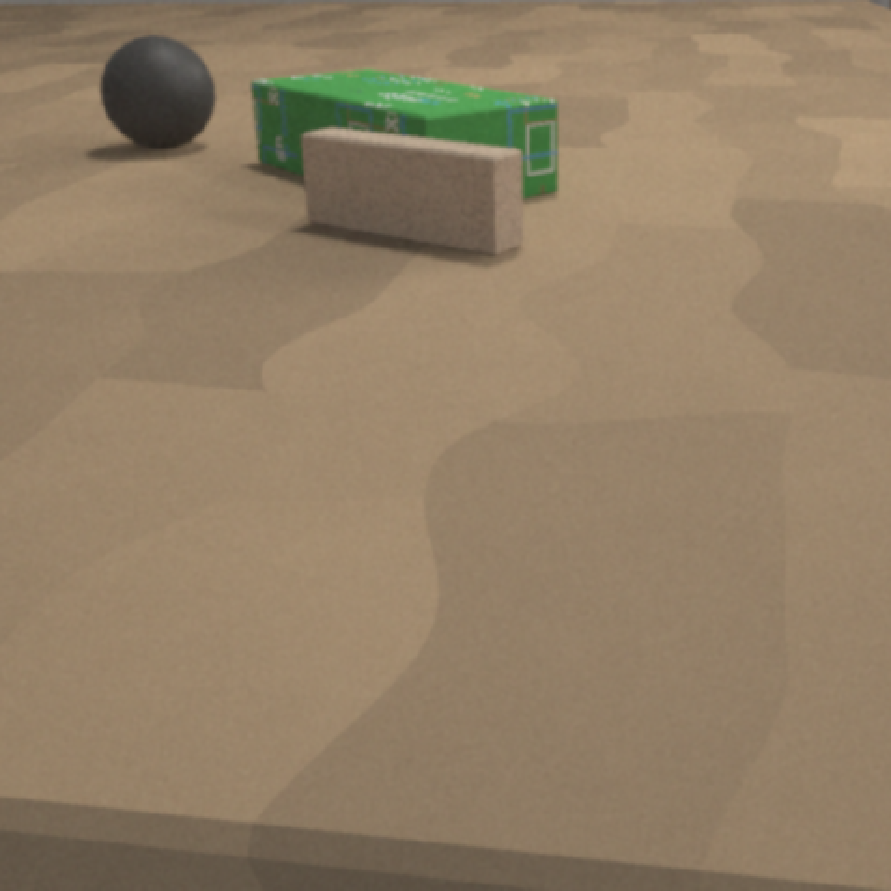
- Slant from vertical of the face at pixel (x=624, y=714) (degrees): 90
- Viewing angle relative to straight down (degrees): 65
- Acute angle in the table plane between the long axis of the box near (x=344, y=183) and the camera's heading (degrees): 51
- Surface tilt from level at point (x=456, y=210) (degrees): 90
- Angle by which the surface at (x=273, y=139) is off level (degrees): 90
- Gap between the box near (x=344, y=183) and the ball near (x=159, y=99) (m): 0.11
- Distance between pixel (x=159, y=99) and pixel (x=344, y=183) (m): 0.13
